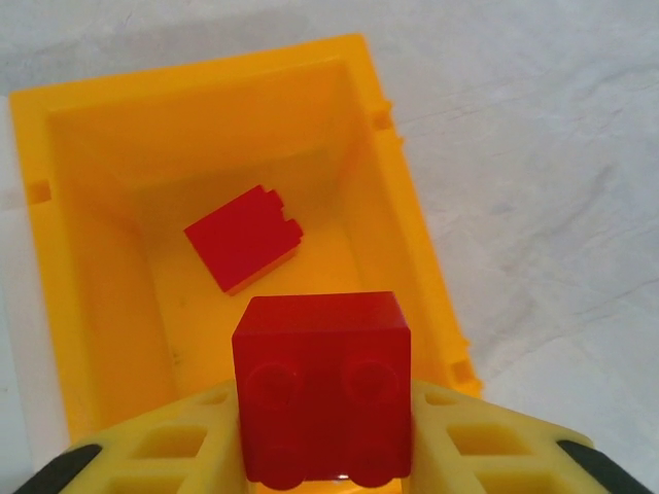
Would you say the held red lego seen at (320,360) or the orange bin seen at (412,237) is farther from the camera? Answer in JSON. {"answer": "orange bin"}
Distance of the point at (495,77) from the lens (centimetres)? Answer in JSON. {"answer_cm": 23.7}
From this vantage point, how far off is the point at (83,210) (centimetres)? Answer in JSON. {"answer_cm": 13.8}
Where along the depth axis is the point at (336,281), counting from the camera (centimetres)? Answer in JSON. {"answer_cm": 20.4}
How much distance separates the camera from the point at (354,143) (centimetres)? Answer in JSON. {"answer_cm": 16.5}
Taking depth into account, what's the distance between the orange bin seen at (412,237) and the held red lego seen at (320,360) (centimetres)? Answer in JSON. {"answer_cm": 7.4}
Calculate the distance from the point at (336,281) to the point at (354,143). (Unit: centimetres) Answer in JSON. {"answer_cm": 7.1}
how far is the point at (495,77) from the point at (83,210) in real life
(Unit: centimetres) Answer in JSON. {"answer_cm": 22.7}
